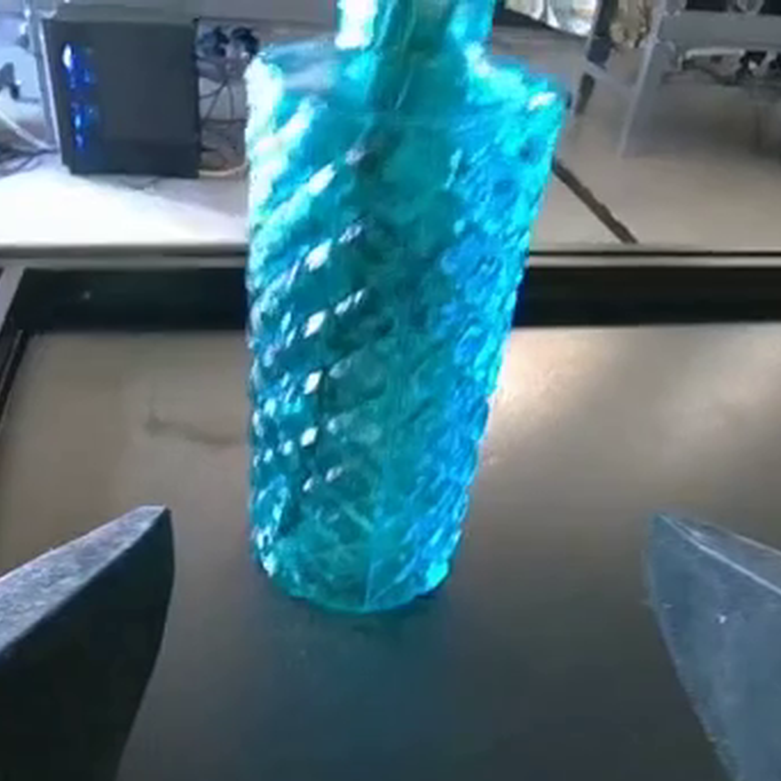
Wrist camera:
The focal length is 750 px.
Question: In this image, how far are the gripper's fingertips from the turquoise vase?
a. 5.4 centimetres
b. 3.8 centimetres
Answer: b.

